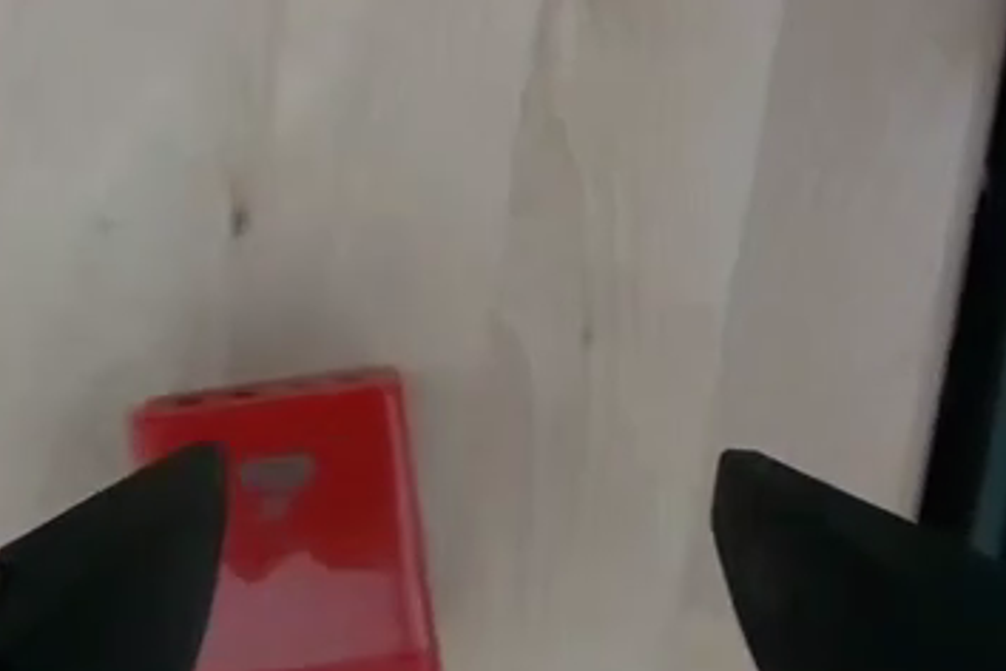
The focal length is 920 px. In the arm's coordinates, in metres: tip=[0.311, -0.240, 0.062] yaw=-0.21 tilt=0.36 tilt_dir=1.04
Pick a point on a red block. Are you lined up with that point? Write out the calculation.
Red block: pixel (291, 550)
Where the gripper would land: (416, 441)
Offset right in the image ≈ -0.020 m
Offset up in the image ≈ -0.017 m
Image right, in the arm's axes = (cos(yaw), sin(yaw)) = (cos(-0.21), sin(-0.21)) = (0.978, -0.208)
Image up, in the arm's axes = (-sin(yaw), cos(yaw)) = (0.208, 0.978)
Move = offset right × image right + offset up × image up = -0.020 × (0.978, -0.208) + (-0.017) × (0.208, 0.978) = (-0.023, -0.012) m
Target = tip + move = (0.311, -0.240) + (-0.023, -0.012) = (0.288, -0.252) m
Length of the move = √((-0.023)² + (-0.012)²) = 0.026 m
Lined up (within 0.02 m)? 0.026 ≥ 0.02, so no
